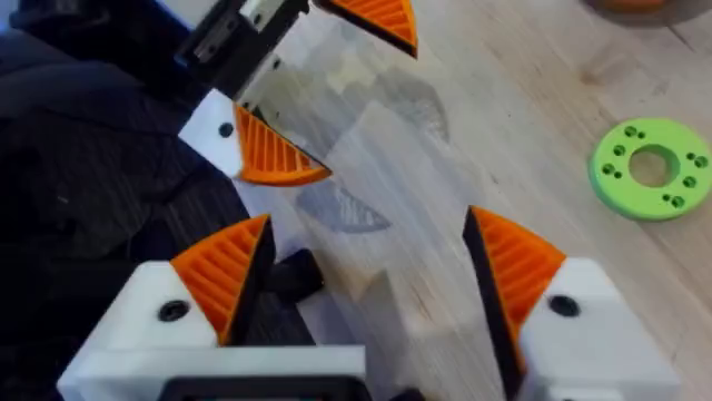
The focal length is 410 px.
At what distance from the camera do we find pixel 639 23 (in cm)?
38.7

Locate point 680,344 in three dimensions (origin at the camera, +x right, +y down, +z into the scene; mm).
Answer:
(263, 123, 334)

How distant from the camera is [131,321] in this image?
112 millimetres

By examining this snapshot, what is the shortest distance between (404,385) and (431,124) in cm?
25.8

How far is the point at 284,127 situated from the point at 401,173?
147 millimetres

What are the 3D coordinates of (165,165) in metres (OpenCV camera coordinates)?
(-0.717, -0.108, 1.492)

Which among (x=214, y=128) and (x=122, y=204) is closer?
(x=214, y=128)

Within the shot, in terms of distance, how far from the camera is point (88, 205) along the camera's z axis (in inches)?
60.79

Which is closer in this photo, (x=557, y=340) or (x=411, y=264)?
(x=557, y=340)

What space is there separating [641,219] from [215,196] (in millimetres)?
1302

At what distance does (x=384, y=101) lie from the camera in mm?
439

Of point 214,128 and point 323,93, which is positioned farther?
point 323,93

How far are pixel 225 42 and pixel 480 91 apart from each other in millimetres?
256

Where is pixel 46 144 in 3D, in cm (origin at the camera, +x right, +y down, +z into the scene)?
(-128.1, -20.6, 165.3)

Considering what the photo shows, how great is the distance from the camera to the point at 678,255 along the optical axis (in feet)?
1.134

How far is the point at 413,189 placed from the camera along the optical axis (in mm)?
414

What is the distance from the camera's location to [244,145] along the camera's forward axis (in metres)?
0.262

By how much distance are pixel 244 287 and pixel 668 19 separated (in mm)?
454

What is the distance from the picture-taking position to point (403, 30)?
0.263 meters

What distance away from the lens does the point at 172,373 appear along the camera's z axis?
0.096m

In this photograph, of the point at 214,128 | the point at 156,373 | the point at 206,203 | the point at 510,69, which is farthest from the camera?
the point at 206,203

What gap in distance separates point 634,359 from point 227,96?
0.263m

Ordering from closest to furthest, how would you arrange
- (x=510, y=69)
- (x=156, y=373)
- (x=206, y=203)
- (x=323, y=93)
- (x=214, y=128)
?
(x=156, y=373)
(x=214, y=128)
(x=510, y=69)
(x=323, y=93)
(x=206, y=203)
